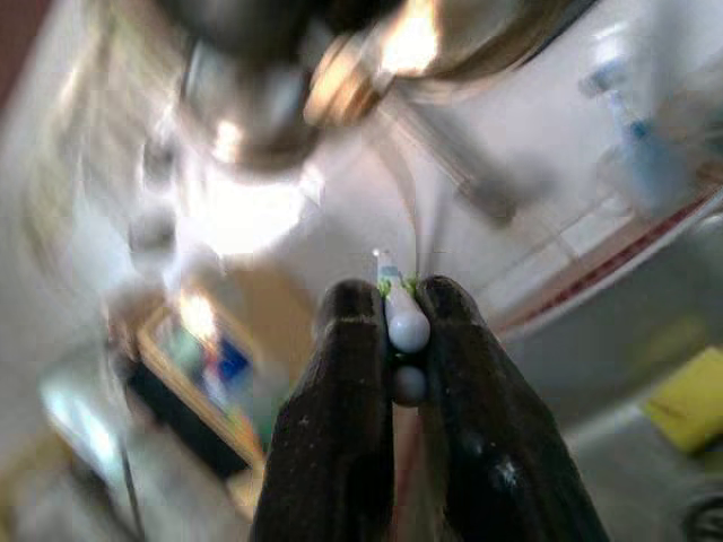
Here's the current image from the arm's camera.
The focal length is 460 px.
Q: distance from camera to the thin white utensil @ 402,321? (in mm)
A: The camera is 82 mm from the thin white utensil @ 402,321.
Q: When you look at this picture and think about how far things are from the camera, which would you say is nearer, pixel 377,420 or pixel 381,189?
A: It looks like pixel 377,420 is nearer.
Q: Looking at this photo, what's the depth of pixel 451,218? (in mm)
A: Depth: 571 mm.
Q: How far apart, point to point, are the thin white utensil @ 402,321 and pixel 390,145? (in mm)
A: It comes to 512 mm.
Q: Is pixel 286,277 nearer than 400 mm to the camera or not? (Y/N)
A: N
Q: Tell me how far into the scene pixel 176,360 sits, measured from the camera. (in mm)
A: Approximately 556 mm.
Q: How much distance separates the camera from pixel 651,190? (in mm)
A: Roughly 447 mm from the viewpoint.
